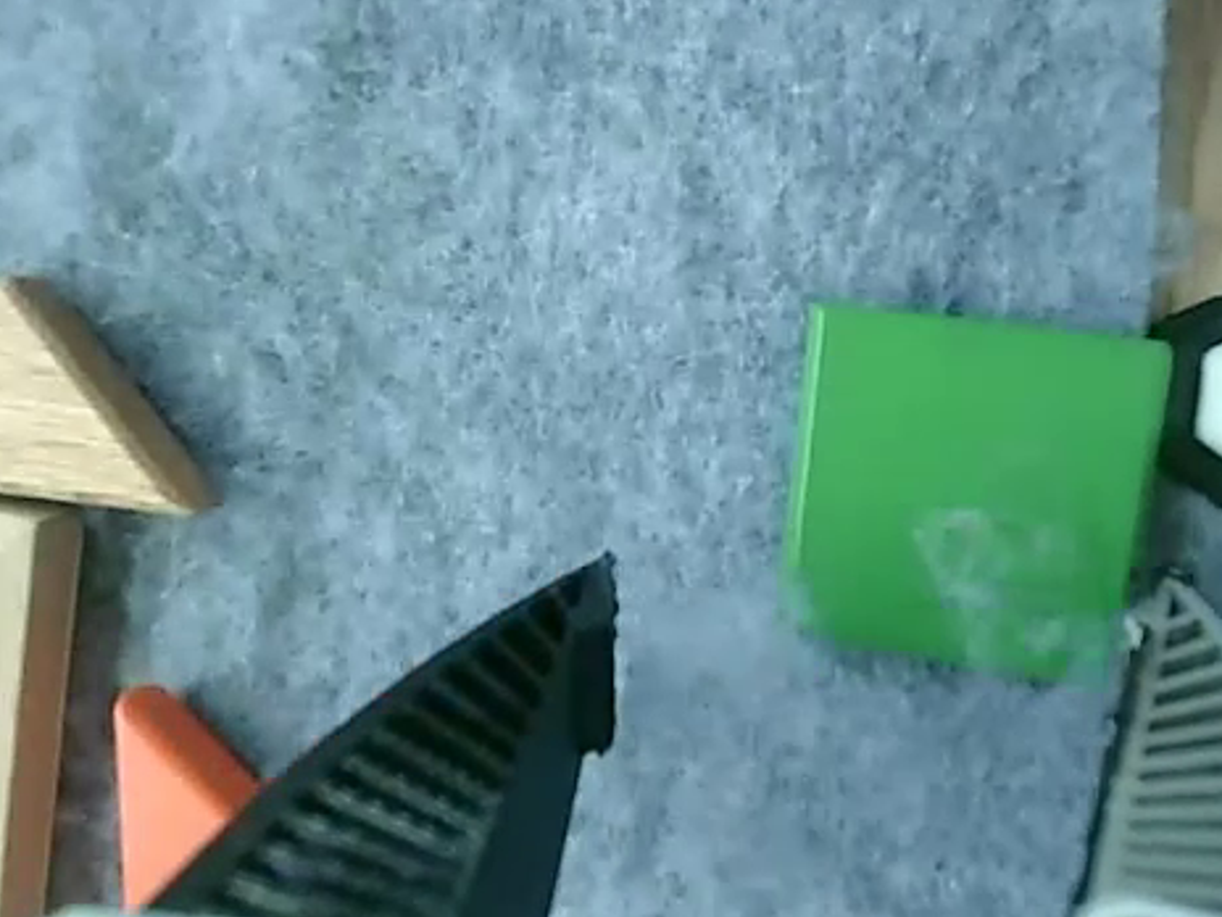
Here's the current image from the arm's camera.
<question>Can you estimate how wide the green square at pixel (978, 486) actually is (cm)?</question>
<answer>It measures about 3.4 centimetres.</answer>
